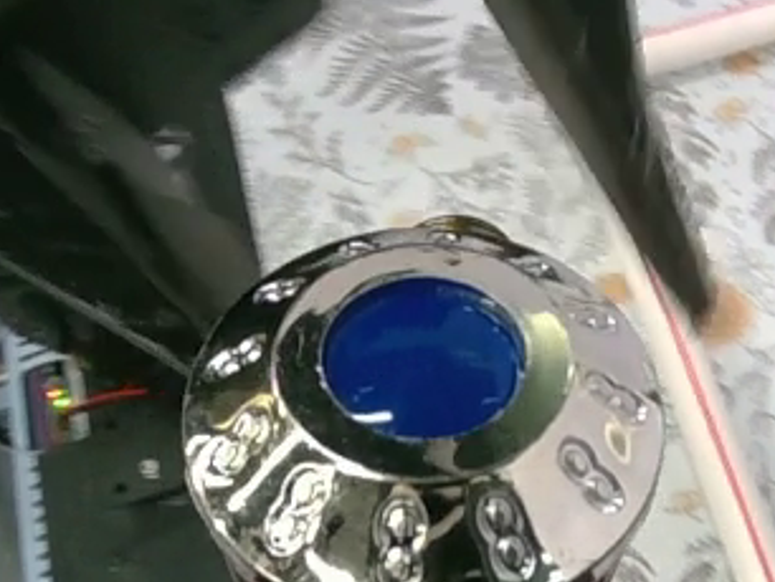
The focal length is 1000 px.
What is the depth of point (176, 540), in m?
0.518
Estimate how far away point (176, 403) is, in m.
0.546
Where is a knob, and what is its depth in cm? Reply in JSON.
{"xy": [424, 411], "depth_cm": 7.7}
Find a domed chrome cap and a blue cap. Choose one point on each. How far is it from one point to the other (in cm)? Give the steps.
Domed chrome cap: at (406, 512), depth ≈ 7.3 cm
Blue cap: at (424, 360), depth ≈ 8.1 cm
Difference across the image ≈ 1.2 cm
Depth difference = 8.1 − 7.3 = 0.8 cm
Distance = √(difference across the image² + depth difference²) = √(1.2² + 0.8²) = 1.4 cm
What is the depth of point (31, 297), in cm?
45.0
